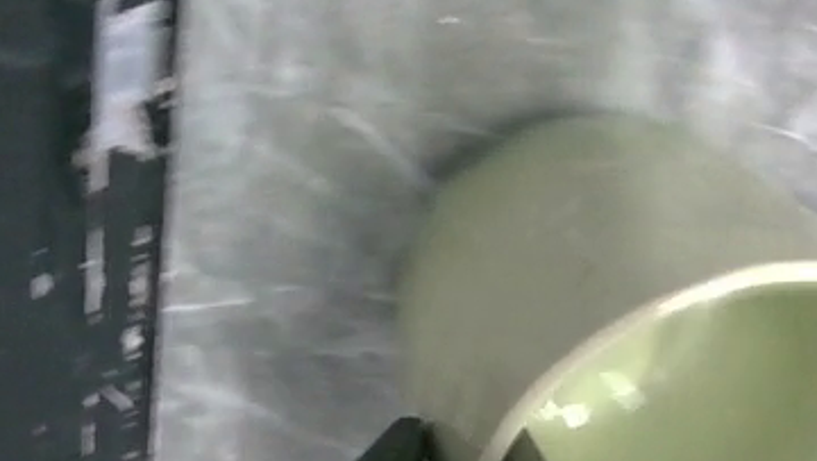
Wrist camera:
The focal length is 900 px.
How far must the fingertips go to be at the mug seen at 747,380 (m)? 0.074 metres
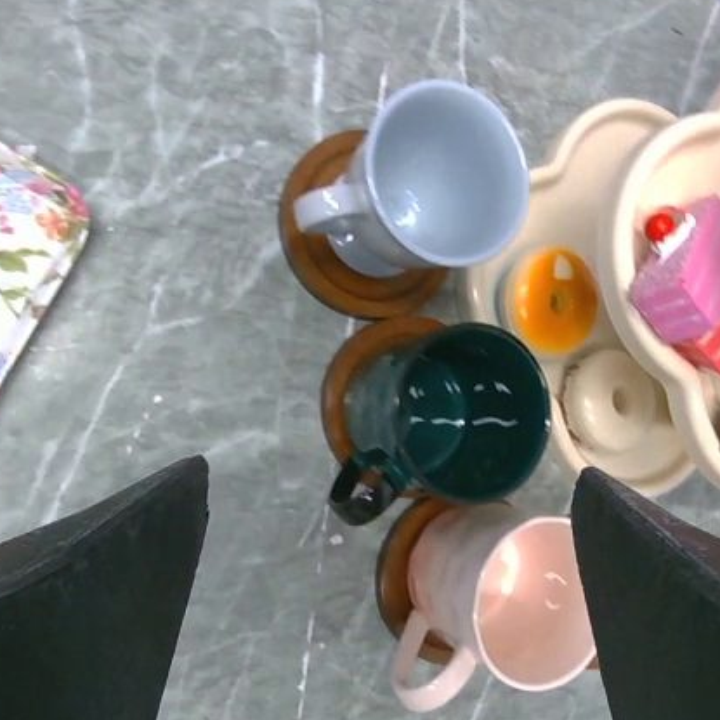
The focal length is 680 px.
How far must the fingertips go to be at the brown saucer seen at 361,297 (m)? 0.257 metres
